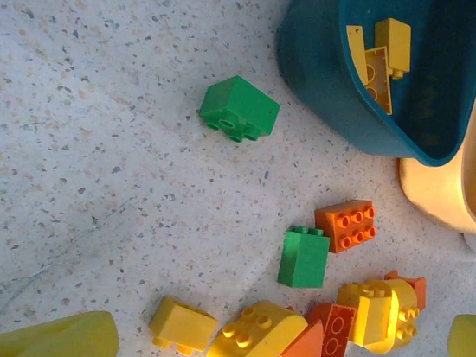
In the wrist image, what vertical offset does the yellow curved brick located at column 255, row 341 have from the end effector's pointing axis? A rough figure will do. Don't use digits.

Nine centimetres down

How far away along the pointing direction is the lone green brick located at column 238, row 108 from the gripper fingertips? A rough figure will do. Don't use digits.

Eleven centimetres

What's the left-right separation from the fingertips to the lone green brick located at column 238, row 108? A rough figure will do. Don't use digits.

Two centimetres left

Is the tool tip left of the yellow curved brick located at column 255, row 341?

No

Forward gap along the tool axis between gripper tips and the yellow curved brick located at column 255, row 341? A rough figure will do. Don't use digits.

Seven centimetres

